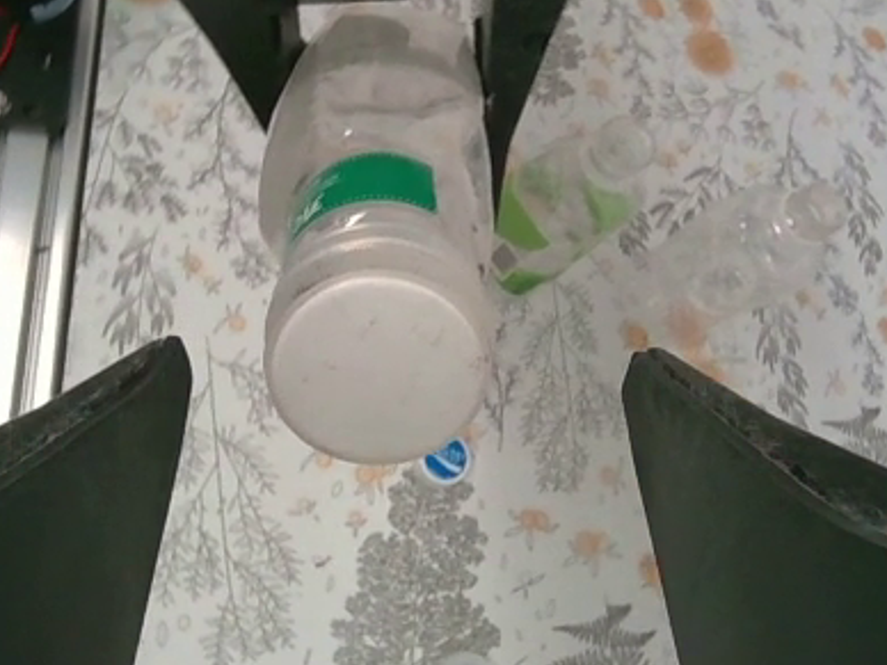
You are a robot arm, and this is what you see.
Prompt: Which of the green bottle at (561,197) or the labelled bottle at (364,197) would come nearer the other if slid rightward in the camera's view?
Response: the labelled bottle

Prompt: If the labelled bottle at (364,197) is tapped gently on its right side as the camera sees it, so it shifts a bit, are the green bottle at (561,197) and the labelled bottle at (364,197) closer together or further apart afterwards?
Response: further apart

